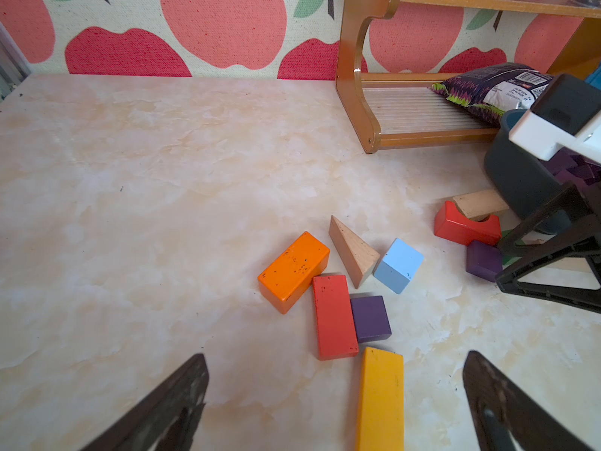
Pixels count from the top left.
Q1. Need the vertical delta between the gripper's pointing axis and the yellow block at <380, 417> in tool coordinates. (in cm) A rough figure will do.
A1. Down by 10 centimetres

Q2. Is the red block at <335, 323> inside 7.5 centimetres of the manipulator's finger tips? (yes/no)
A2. No

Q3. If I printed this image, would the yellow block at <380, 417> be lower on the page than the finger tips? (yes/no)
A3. Yes

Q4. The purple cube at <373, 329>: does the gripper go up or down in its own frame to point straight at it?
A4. Down

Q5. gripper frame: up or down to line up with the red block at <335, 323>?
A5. Down

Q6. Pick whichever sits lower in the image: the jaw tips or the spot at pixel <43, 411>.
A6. The spot at pixel <43, 411>

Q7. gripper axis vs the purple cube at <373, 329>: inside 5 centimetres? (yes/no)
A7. No

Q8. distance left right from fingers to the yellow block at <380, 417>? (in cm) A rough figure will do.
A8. Right by 3 centimetres

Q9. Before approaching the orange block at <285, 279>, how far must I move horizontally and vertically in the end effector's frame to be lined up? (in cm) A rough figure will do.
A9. Left by 4 centimetres, down by 4 centimetres

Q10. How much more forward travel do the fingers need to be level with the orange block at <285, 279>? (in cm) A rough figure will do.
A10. 10 centimetres

